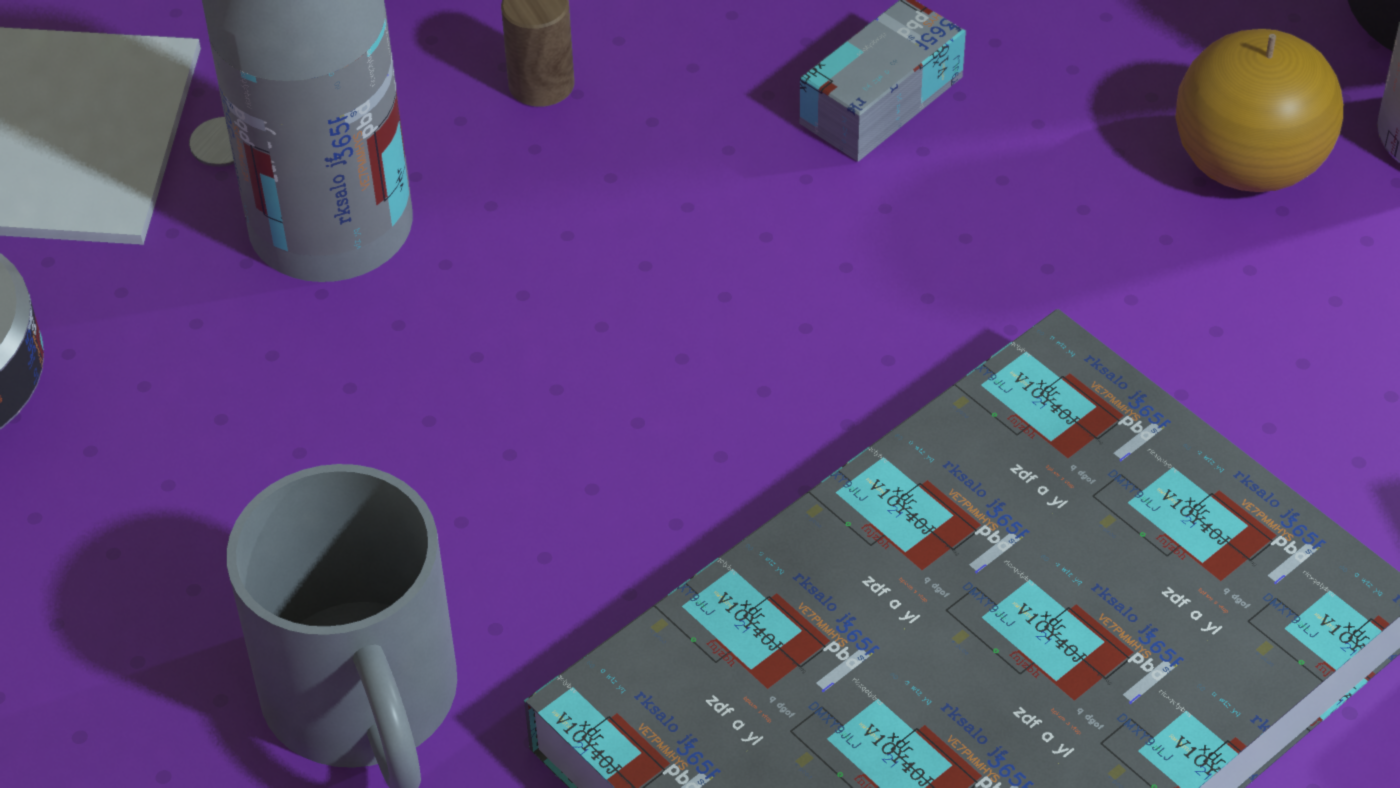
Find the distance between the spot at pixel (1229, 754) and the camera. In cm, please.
95.0 centimeters.
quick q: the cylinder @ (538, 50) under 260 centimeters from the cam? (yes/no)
Yes.
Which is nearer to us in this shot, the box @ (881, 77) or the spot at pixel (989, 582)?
The spot at pixel (989, 582).
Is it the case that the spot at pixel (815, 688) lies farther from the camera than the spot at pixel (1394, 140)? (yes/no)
No.
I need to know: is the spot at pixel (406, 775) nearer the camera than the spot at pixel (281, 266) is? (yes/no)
Yes.
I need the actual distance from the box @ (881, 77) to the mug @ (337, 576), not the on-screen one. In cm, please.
30.0 centimeters.
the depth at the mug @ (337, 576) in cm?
101.3 centimeters.
